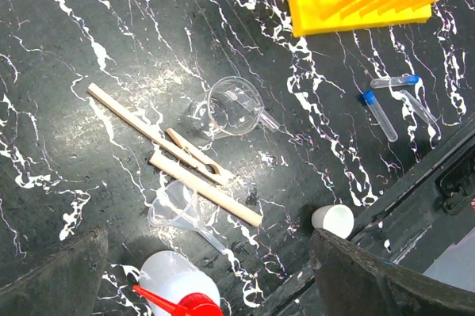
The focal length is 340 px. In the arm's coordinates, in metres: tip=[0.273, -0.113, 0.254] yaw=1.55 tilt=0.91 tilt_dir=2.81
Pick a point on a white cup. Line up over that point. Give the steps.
White cup: at (331, 216)
Going straight down, the gripper lands at: (129, 202)
Gap right in the image ≈ 0.238 m
Gap up in the image ≈ -0.019 m
Image right, in the arm's axes = (cos(yaw), sin(yaw)) = (cos(1.55), sin(1.55)) = (0.021, 1.000)
Image up, in the arm's axes = (-sin(yaw), cos(yaw)) = (-1.000, 0.021)
Move = gap right * image right + gap up * image up = 0.238 * (0.021, 1.000) + (-0.019) * (-1.000, 0.021) = (0.024, 0.238) m
Goal = tip + move = (0.273, -0.113) + (0.024, 0.238) = (0.297, 0.125) m
Length of the move = sqrt(0.024^2 + 0.238^2) = 0.239 m
Lined up before moving (within 0.02 m)? 0.239 >= 0.02, so no
